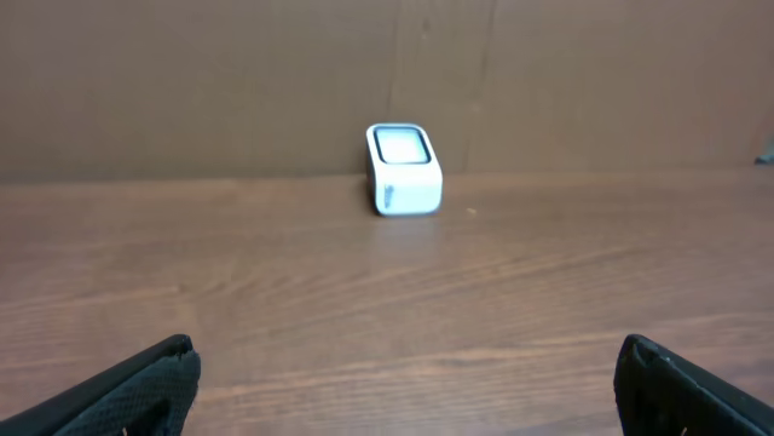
Prompt: whats the distance gripper tips -> the scanner
Response: 42.5 cm

